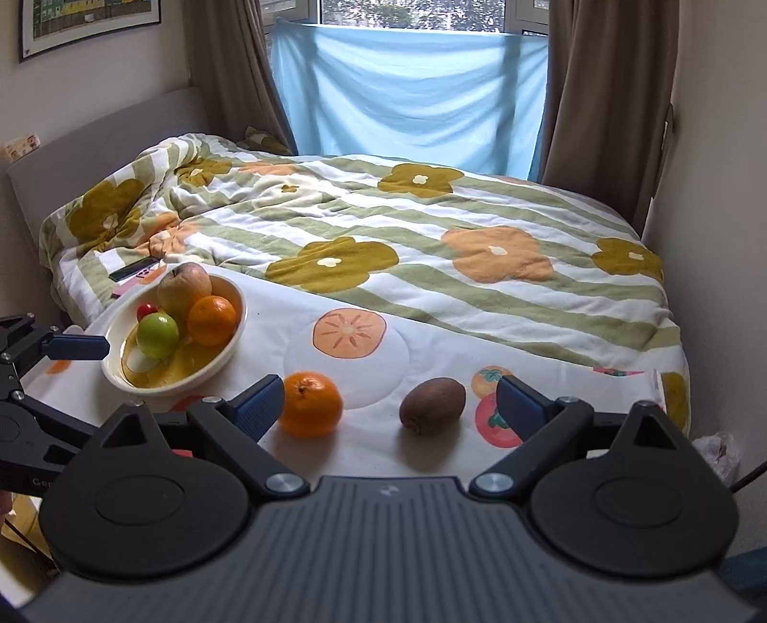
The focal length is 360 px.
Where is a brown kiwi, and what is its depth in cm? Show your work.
Location: (435, 405)
Edge pixels: (403, 425), (463, 386)
Size in pixels = √((463 − 403)² + (425 − 386)²) = 72 px
Real size ≈ 6.3 cm
Distance = focal length × real size / size in pixels = 360 × 6.3 / 72 = 31.5 cm
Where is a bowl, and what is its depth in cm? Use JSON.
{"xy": [123, 323], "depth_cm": 37.1}
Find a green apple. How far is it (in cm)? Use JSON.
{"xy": [158, 329], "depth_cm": 32.8}
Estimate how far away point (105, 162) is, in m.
1.01
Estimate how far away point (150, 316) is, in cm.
33.5
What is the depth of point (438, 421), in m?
0.28
